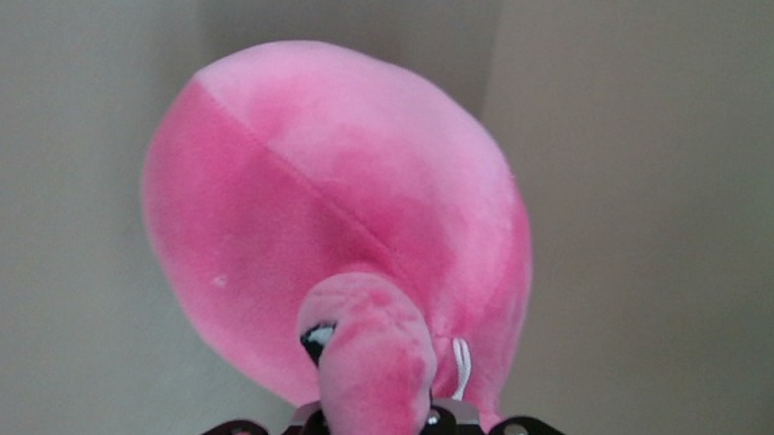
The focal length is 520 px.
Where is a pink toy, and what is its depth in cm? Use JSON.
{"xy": [335, 213], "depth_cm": 16.3}
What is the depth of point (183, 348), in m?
0.35
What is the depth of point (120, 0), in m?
0.27
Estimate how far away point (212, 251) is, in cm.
18.4
